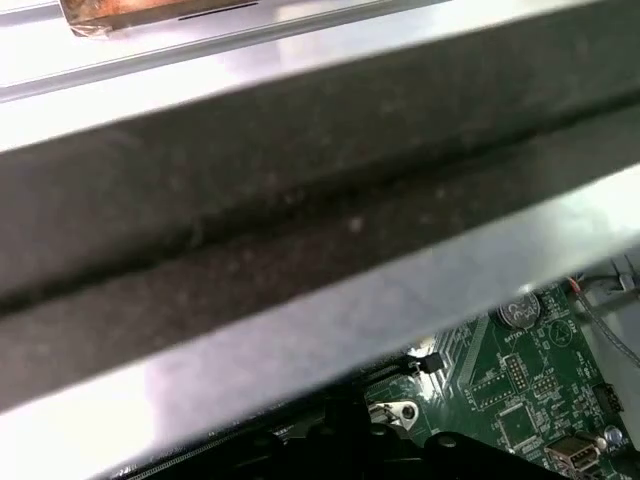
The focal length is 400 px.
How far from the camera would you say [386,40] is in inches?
8.70

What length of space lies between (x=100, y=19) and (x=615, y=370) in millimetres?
318

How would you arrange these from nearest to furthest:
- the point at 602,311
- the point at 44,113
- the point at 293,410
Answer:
1. the point at 293,410
2. the point at 44,113
3. the point at 602,311

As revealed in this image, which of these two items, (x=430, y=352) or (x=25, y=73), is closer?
(x=430, y=352)

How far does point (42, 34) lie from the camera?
7.74 inches

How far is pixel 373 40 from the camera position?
0.220 meters

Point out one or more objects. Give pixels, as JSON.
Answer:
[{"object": "case wall", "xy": [301, 229]}]

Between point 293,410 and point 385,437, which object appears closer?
point 385,437

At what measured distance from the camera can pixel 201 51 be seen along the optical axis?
0.207m

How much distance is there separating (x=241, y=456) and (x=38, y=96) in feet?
0.646

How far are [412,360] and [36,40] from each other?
0.237m

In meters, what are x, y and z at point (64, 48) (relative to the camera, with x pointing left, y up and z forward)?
(0.128, 0.099, 0.197)

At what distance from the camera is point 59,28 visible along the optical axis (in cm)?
19.8

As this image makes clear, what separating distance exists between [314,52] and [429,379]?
17.7 centimetres

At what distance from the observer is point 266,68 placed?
211mm

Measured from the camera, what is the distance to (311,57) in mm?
214

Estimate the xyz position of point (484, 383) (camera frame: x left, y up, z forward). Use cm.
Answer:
(-7.5, -6.2, 17.8)

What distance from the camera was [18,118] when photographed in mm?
188
